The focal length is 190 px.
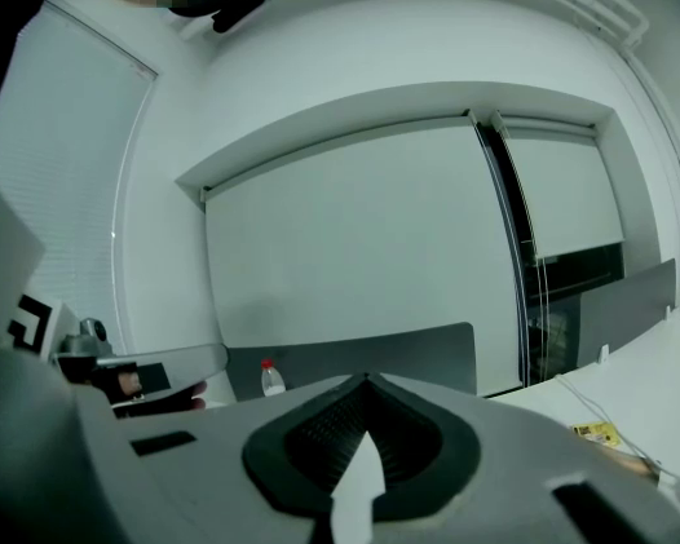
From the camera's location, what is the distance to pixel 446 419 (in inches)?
2.05

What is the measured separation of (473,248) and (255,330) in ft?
2.899

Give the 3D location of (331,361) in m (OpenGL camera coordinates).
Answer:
(-0.026, -0.239, -0.495)

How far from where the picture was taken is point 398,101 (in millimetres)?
533

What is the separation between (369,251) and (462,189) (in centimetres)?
38.7

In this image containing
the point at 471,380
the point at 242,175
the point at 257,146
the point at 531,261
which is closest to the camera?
the point at 471,380

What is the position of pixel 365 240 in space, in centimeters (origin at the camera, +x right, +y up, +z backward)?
(8.4, 10.5, -64.6)

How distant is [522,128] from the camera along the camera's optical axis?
50.1cm

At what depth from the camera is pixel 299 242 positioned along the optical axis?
0.715 m

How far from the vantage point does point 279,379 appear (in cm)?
51.2

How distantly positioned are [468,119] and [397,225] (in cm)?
52.5

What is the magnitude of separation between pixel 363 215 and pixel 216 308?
0.775 meters

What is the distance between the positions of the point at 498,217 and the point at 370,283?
0.498 metres

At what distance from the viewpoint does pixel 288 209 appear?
0.730m

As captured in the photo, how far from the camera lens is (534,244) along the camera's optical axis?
20.26 inches

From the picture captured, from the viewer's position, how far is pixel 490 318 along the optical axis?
524mm

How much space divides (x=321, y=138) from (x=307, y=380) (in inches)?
33.98

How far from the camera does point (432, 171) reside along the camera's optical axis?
58.1 cm

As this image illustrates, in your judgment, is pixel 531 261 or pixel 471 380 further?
pixel 531 261

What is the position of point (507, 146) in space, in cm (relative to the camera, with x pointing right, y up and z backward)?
(64.9, 51.9, -53.5)

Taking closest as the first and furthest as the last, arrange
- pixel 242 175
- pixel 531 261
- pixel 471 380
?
pixel 471 380 → pixel 531 261 → pixel 242 175

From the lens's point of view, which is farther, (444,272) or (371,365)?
(444,272)

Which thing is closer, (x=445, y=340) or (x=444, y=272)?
(x=445, y=340)
